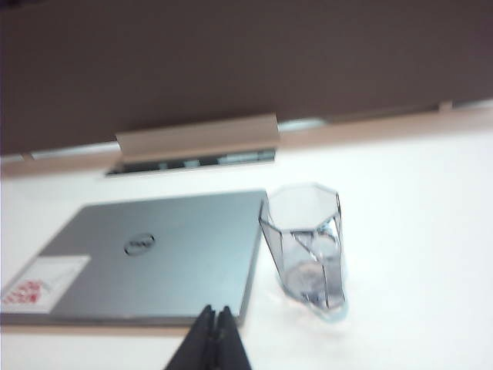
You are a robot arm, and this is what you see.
Need depth of the cup at (300, 216) from the camera. I need it in meters. Reply in plain English.
Answer:
The distance between the lens and the cup at (300, 216) is 0.379 m.
Looking at the image, how far left or right of the fingertips is the silver-grey laptop at (144, 262)? I need it in meters. Reply in plain English.
Answer:
For the fingers to line up with the silver-grey laptop at (144, 262), the hand should shift 0.130 m to the left.
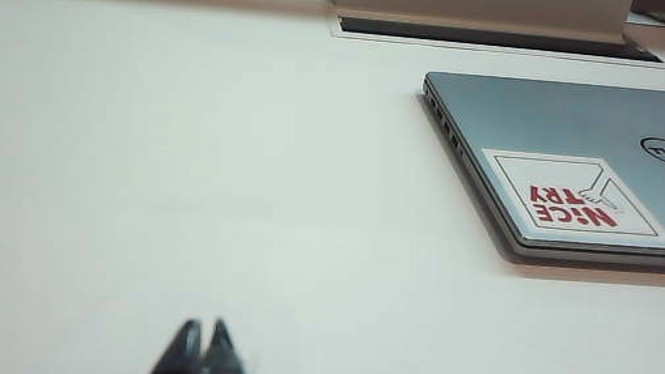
Need depth of the silver-grey laptop at (568, 161) from the camera. I need it in meters. Reply in plain English.
Answer:
The distance between the lens and the silver-grey laptop at (568, 161) is 0.431 m.
Looking at the image, how far left or right of the fingertips is the silver-grey laptop at (568, 161)? I need it in meters. Reply in plain English.
Answer:
For the fingers to line up with the silver-grey laptop at (568, 161), the hand should shift 0.226 m to the right.
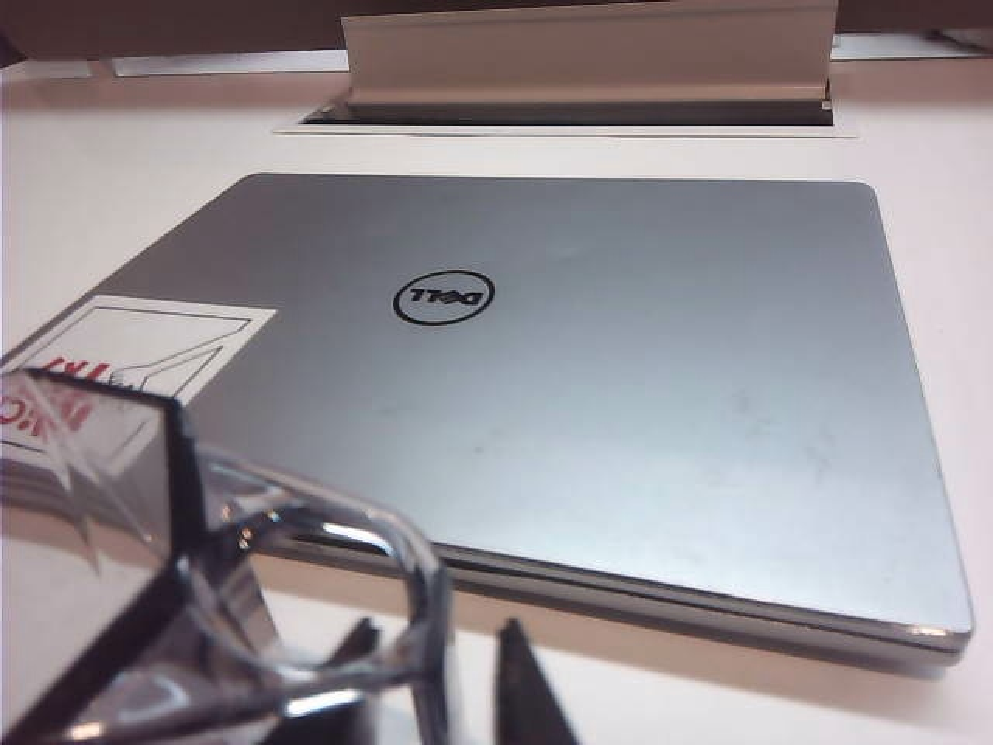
Need depth of the silver-grey laptop at (636, 395) from the camera. I need it in meters. Reply in plain English.
Answer:
The distance between the lens and the silver-grey laptop at (636, 395) is 0.218 m.
Looking at the image, how far left or right of the fingertips is the silver-grey laptop at (636, 395)? I need it in meters. Reply in plain English.
Answer:
For the fingers to line up with the silver-grey laptop at (636, 395), the hand should shift 0.047 m to the right.
